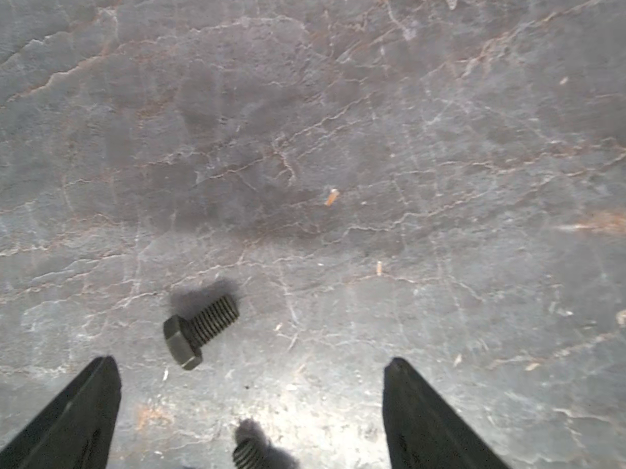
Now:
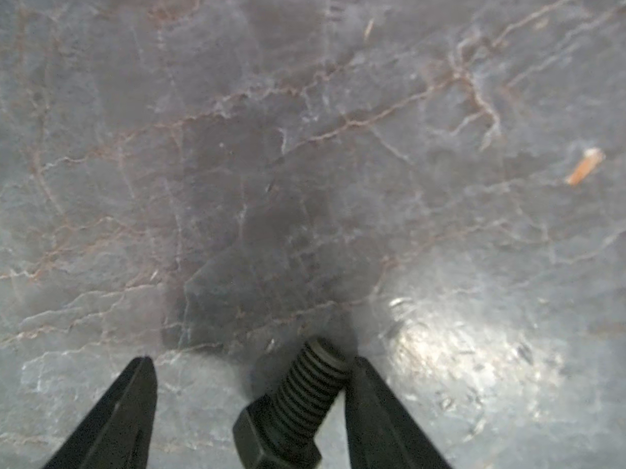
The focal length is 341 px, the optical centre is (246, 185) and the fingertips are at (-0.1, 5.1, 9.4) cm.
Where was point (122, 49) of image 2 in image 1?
[121, 127]
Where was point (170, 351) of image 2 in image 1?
[125, 298]
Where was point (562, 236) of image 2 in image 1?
[325, 230]
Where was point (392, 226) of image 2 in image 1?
[248, 223]
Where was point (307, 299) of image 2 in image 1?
[205, 264]
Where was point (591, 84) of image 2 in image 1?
[330, 160]
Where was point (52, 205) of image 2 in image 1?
[67, 206]
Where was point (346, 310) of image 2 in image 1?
[226, 270]
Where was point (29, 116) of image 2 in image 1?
[64, 156]
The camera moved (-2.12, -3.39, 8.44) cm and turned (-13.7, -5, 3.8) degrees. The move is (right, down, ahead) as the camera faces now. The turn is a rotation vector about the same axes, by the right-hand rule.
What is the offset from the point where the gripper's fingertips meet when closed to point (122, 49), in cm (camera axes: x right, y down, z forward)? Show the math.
Same point in image 1: (121, 127)
Lens distortion: small
With the camera's turn undone = (121, 127) rotated by (13.7, 5, -3.8) degrees = (140, 49)
Disparity in x = 140 - 122 = 18 px
Pixels from centre = 140 - 246 = -106 px
Depth = (focal length * move right - pixels from centre * move ahead) / disparity = (341 * (-2.12) - (-106) * 8.44) / 18 = (-722.92 - (-894.64)) / 18 = 171.72 / 18 = 9.5 cm
Right of the camera: about -3.5 cm
Down from the camera: about -3.6 cm
Offset = (right, down, depth) - fingertips = (-3.5, -3.6, 9.5) - (-0.1, 5.1, 9.4) = (-3.4, -8.7, 0.1) cm
Between the fingers? no
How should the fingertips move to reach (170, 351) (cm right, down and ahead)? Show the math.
Same point in image 1: (125, 298)
Lens distortion: small
With the camera's turn undone = (125, 298) rotated by (13.7, 5, -3.8) degrees = (167, 217)
Disparity in y = 217 - 351 = -134 px
Pixels from centre = 217 - 185 = 32 px
Depth = (focal length * move down - pixels from centre * move ahead) / disparity = (341 * (-3.39) - 32 * 8.44) / (-134) = (-1155.99 - 270.08) / (-134) = -1426.07 / (-134) = 10.6 cm
Right of the camera: about -2.4 cm
Down from the camera: about 4.9 cm
Offset = (right, down, depth) - fingertips = (-2.4, 4.9, 10.6) - (-0.1, 5.1, 9.4) = (-2.3, -0.2, 1.2) cm
Between the fingers? maybe
